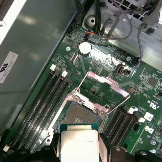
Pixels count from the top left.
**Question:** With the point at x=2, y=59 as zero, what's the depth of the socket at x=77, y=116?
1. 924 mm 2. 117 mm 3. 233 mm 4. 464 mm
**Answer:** 2.

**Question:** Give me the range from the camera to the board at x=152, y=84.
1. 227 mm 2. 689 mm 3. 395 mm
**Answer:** 1.

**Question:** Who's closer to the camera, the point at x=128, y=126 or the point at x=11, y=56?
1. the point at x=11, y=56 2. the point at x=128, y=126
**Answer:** 1.

